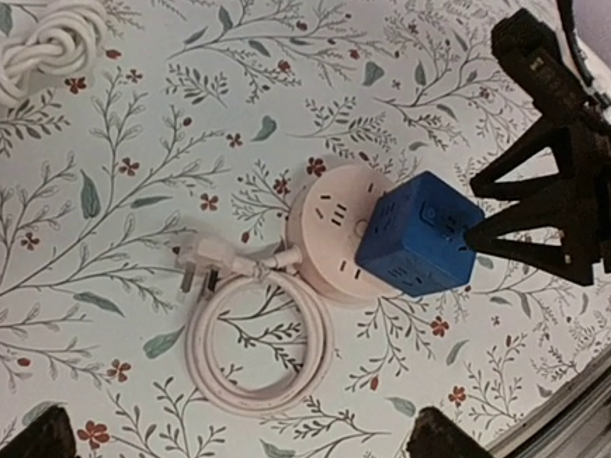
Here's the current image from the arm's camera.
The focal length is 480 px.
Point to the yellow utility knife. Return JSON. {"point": null}
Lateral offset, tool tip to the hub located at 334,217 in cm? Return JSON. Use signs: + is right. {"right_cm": 6.5}
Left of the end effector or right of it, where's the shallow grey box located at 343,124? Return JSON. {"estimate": null}
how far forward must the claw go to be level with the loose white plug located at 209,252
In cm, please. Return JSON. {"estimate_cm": 19.9}
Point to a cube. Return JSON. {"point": [416, 235]}
